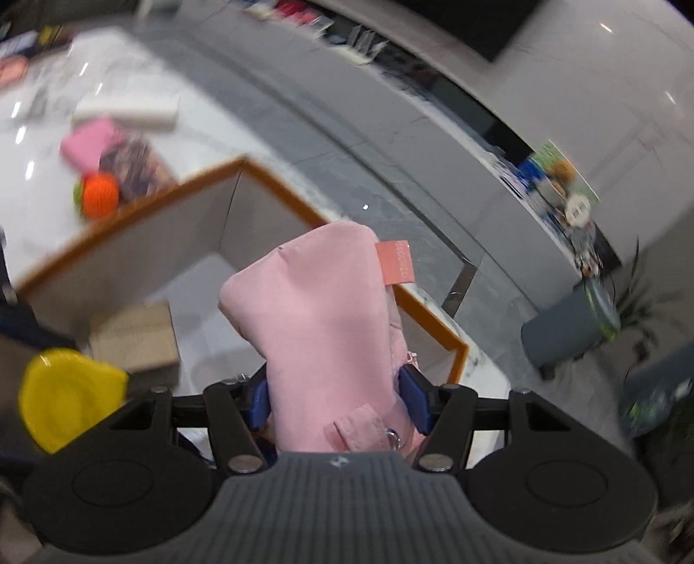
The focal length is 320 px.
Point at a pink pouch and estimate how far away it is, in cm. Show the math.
Position in the image: (323, 321)
Opposite edges: (266, 370), (402, 330)
Apparent size = √((402 - 266)² + (370 - 330)²) = 142 px
True size ≈ 5.6 cm
Distance = focal length × true size / apparent size = 320 × 5.6 / 142 = 12.6 cm
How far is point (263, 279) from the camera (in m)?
0.12
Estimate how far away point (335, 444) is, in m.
0.10
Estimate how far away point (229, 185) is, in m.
0.22
